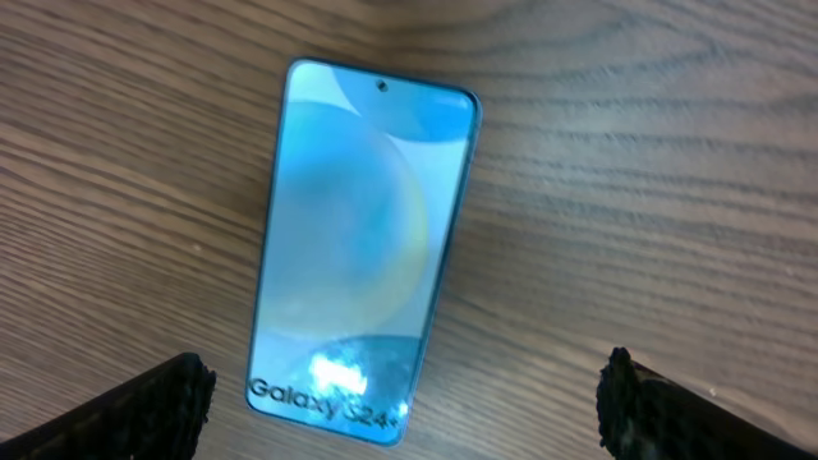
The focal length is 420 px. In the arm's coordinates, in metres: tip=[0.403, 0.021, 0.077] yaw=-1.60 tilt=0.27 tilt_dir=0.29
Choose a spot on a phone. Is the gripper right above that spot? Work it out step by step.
Phone: at (378, 128)
Where the gripper would land: (424, 278)
Gap right in the image ~ -0.018 m
Gap up in the image ~ 0.059 m
Image right, in the arm's axes = (cos(yaw), sin(yaw)) = (cos(-1.60), sin(-1.60)) = (-0.029, -1.000)
Image up, in the arm's axes = (-sin(yaw), cos(yaw)) = (1.000, -0.029)
Move = gap right * image right + gap up * image up = -0.018 * (-0.029, -1.000) + 0.059 * (1.000, -0.029) = (0.060, 0.016) m
Goal = tip + move = (0.403, 0.021) + (0.060, 0.016) = (0.463, 0.037) m
Length of the move = sqrt(0.060**2 + 0.016**2) = 0.062 m
Lined up (within 0.02 m)? 0.062 >= 0.02, so no
